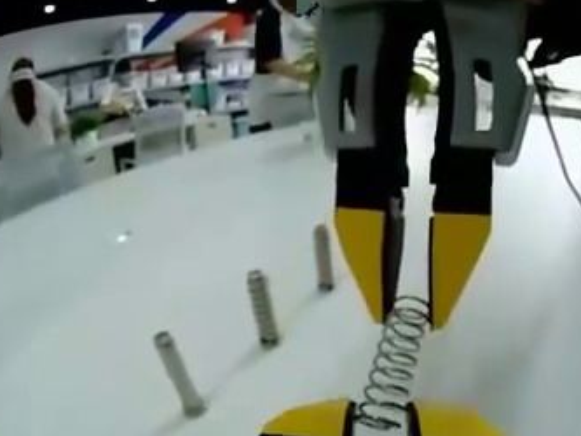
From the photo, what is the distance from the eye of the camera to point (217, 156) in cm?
111.9

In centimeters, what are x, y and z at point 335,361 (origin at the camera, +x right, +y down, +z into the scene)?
(2.7, 9.7, 23.6)

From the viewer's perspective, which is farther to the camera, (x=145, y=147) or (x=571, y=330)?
(x=145, y=147)

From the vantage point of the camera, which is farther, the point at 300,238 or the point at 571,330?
the point at 300,238

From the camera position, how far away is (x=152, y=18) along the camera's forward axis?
13.926 feet

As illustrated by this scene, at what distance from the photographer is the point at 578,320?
211mm

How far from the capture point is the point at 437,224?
0.12 metres

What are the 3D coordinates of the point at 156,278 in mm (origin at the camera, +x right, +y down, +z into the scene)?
(-154, 64, 395)

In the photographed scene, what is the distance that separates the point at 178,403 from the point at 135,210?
529 millimetres

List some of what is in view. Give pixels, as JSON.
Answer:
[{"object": "small steel spring", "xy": [395, 358]}]

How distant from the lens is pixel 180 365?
0.20m

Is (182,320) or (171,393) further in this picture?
(182,320)

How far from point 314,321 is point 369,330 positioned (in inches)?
1.75

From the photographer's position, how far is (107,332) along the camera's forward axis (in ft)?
1.00

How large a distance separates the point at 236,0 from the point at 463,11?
5.53m

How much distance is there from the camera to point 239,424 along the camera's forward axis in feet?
0.64

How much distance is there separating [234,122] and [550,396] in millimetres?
3875

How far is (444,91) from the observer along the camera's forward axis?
121mm
